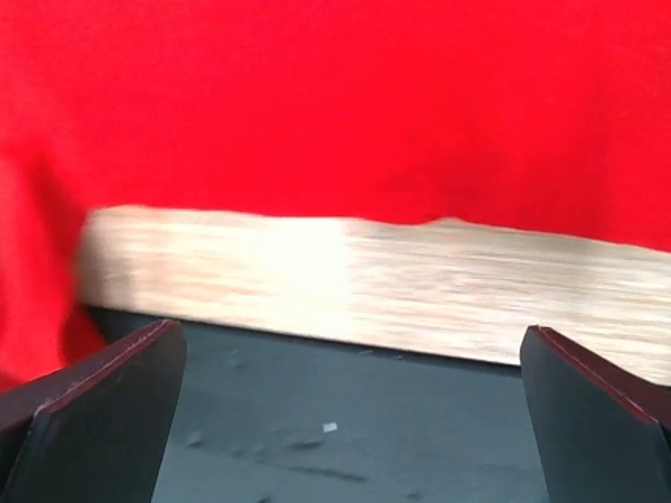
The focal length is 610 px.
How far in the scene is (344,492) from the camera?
0.260 meters

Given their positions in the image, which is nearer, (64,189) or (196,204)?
(196,204)

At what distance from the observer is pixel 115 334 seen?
29.5 centimetres

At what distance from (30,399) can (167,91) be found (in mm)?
180

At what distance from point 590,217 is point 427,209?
0.183 ft

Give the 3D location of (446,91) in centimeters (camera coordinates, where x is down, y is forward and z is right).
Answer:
(-5.5, 20.8, 3.8)

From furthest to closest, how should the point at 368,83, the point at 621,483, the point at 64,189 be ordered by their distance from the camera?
the point at 64,189
the point at 368,83
the point at 621,483

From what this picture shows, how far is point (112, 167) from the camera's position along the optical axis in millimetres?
272

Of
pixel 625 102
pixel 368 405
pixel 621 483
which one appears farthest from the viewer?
pixel 368 405

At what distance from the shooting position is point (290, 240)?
9.71 inches

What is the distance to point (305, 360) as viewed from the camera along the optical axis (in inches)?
10.03

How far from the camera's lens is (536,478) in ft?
0.738

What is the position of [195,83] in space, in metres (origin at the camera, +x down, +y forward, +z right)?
(-0.067, 0.247, -0.056)

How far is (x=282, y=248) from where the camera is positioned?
24.9cm

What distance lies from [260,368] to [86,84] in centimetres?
14.3

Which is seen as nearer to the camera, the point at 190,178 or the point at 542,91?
the point at 542,91

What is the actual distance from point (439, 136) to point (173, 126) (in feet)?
0.368

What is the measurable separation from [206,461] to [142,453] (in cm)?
17.6

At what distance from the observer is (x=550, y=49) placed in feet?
0.631

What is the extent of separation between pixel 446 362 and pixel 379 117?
0.095 m

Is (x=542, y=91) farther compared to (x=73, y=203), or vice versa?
(x=73, y=203)

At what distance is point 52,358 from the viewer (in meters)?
0.288

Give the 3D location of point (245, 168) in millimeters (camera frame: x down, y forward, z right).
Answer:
(-33, 246, -36)
